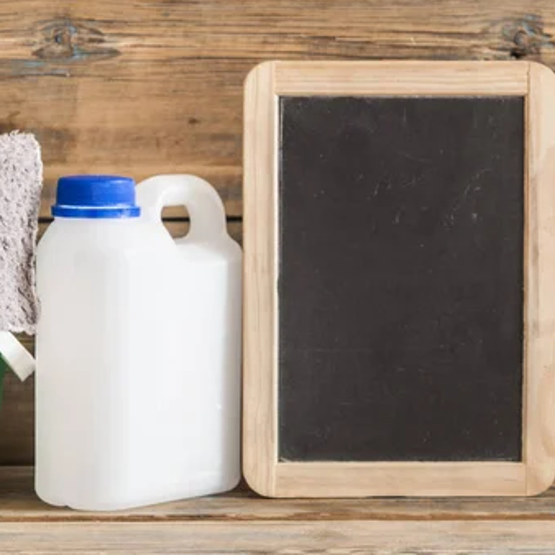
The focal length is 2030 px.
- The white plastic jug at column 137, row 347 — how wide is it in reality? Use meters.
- 0.13 m
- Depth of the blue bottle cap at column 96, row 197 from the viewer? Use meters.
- 1.28 m
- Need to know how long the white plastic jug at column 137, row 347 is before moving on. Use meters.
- 0.20 m
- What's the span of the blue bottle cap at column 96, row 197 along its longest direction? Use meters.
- 0.05 m
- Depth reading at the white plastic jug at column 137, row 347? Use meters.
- 1.28 m
